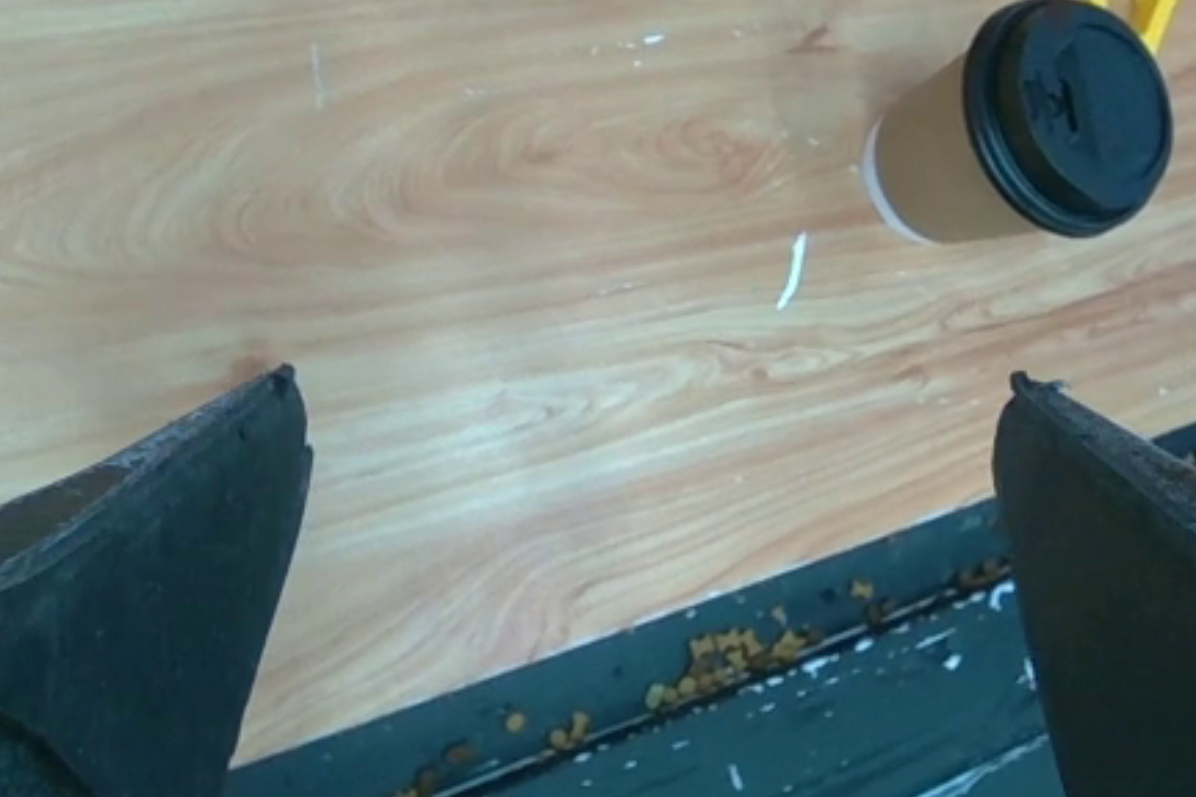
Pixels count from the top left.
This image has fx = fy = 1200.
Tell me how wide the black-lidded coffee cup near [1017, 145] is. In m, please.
0.110 m
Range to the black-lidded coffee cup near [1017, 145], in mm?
412 mm
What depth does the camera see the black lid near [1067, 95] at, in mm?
425 mm
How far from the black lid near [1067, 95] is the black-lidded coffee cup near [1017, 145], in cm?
3.2 cm
